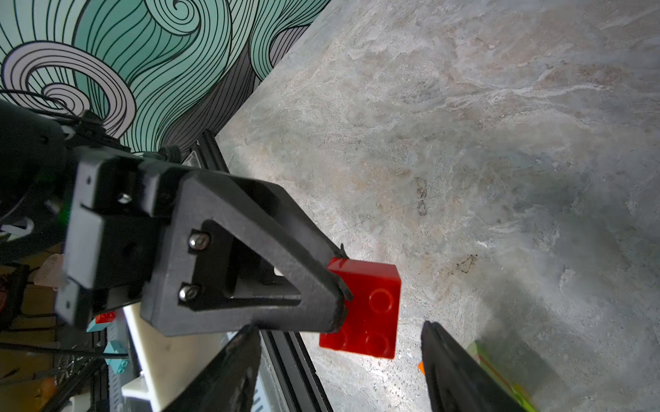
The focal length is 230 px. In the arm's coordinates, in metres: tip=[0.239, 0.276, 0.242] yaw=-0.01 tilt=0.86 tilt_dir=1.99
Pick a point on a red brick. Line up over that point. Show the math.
Red brick: at (371, 310)
Where the gripper would land: (337, 335)
Error right in the image ≈ 0.013 m
Error up in the image ≈ 0.009 m
Image right, in the arm's axes = (cos(yaw), sin(yaw)) = (cos(-0.01), sin(-0.01)) = (1.000, -0.010)
Image up, in the arm's axes = (-sin(yaw), cos(yaw)) = (0.010, 1.000)
Move = error right × image right + error up × image up = 0.013 × (1.000, -0.010) + 0.009 × (0.010, 1.000) = (0.013, 0.009) m
Goal = tip + move = (0.239, 0.276) + (0.013, 0.009) = (0.252, 0.285) m
Length of the move = √(0.013² + 0.009²) = 0.016 m
Lined up before the move (within 0.02 m)? 0.016 < 0.02, so yes
